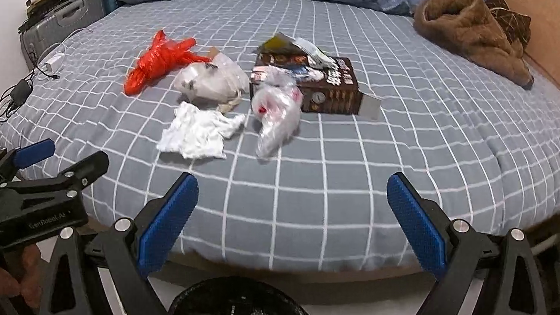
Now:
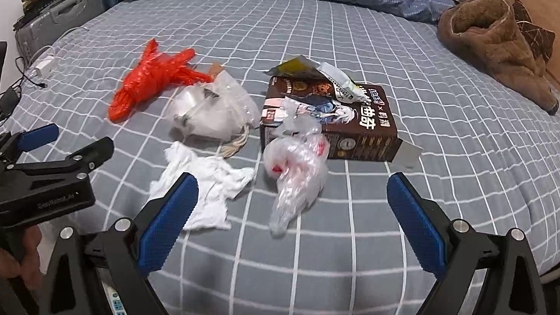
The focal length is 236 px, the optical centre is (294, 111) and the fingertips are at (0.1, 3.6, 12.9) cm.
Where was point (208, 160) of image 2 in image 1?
[209, 113]
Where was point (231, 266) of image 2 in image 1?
[226, 186]
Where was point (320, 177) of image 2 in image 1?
[295, 115]
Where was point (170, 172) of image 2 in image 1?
[178, 120]
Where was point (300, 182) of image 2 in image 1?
[279, 116]
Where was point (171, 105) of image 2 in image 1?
[178, 79]
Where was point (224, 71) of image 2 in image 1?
[221, 53]
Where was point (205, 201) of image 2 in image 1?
[206, 139]
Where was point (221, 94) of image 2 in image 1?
[219, 67]
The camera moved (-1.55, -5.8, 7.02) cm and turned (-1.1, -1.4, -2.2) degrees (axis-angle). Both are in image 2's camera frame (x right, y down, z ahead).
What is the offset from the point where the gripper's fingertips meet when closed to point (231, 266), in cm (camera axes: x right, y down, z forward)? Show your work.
Same point in image 1: (226, 186)
Lens distortion: too large to triangulate
Depth by eye ≈ 15.8 cm
Right of the camera ≈ -5.2 cm
Down from the camera ≈ 12.8 cm
From the fingertips = (right, down, depth) - fingertips = (-5.2, 12.8, 15.8) - (0.1, 3.6, 12.9) = (-5.3, 9.2, 2.9) cm
Is that point where the fingertips would close? no
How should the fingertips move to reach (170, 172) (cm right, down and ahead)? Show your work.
Same point in image 1: (178, 120)
Lens distortion: too large to triangulate
Depth by eye ≈ 19.3 cm
Right of the camera ≈ -11.6 cm
Down from the camera ≈ 5.7 cm
From the fingertips = (right, down, depth) - fingertips = (-11.6, 5.7, 19.3) - (0.1, 3.6, 12.9) = (-11.7, 2.1, 6.4) cm
Is that point where the fingertips would close? no
